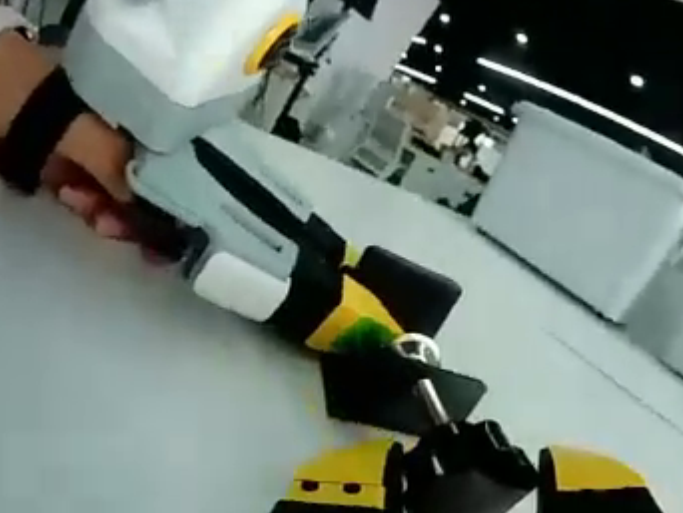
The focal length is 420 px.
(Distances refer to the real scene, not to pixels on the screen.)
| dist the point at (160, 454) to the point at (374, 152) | 3.162 m |
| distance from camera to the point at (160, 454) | 0.097 m |
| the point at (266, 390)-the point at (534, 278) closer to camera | The point at (266, 390) |
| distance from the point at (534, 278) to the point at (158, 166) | 0.668 m |
